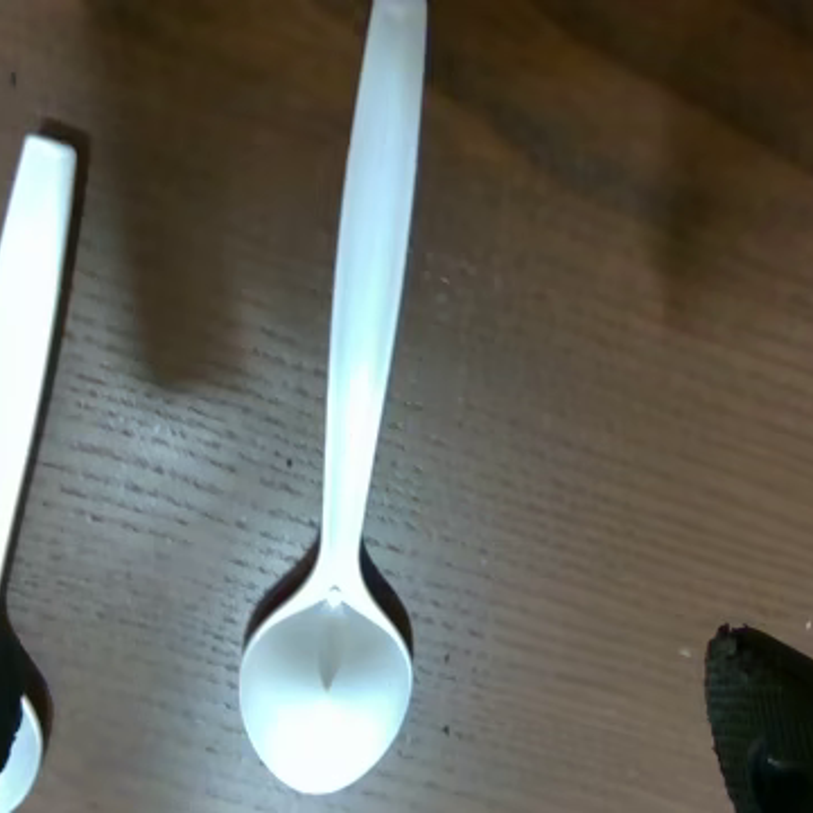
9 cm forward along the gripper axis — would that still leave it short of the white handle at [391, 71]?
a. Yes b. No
b. No
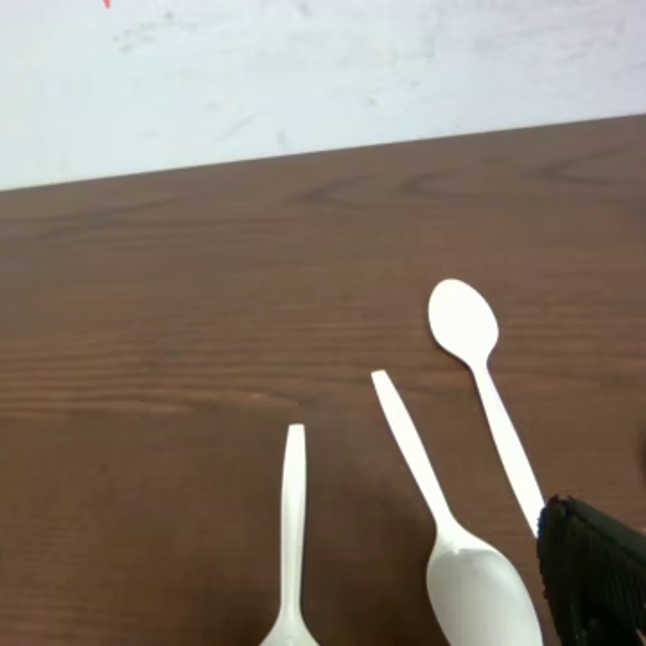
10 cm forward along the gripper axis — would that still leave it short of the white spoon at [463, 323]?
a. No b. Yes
b. Yes
